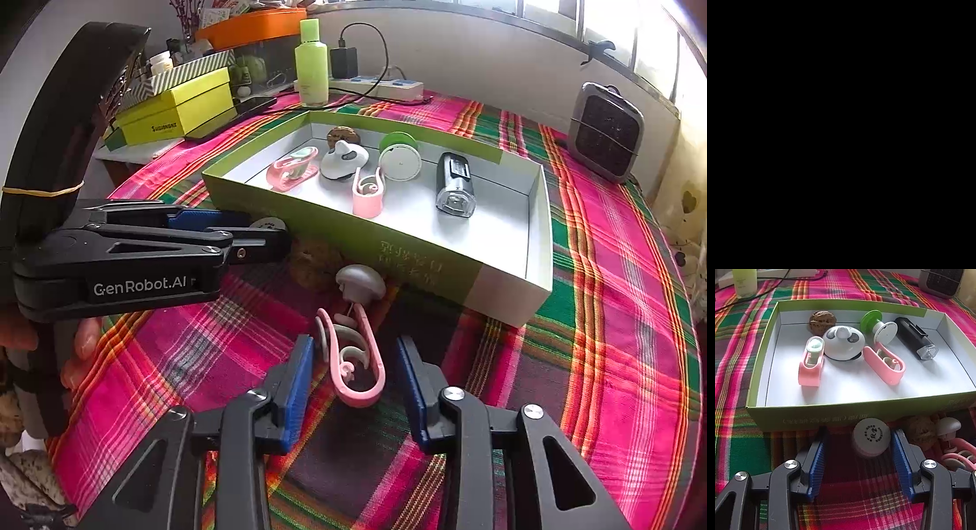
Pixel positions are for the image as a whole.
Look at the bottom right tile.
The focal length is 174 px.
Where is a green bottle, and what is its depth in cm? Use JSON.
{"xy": [744, 270], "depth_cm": 20.3}
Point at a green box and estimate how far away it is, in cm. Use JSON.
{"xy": [831, 412], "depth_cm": 10.8}
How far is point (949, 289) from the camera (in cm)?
36.5
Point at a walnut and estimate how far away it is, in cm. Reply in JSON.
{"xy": [920, 429], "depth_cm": 11.8}
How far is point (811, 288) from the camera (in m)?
0.273
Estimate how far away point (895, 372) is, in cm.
15.3
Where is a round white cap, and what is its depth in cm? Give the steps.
Position in the image: (871, 437)
Edge pixels: (871, 417), (871, 457)
Span in the image = 457 - 417 = 40 px
True span: about 2.8 cm
Distance = focal length * true span / span in the image = 174 * 2.8 / 40 = 12.2 cm
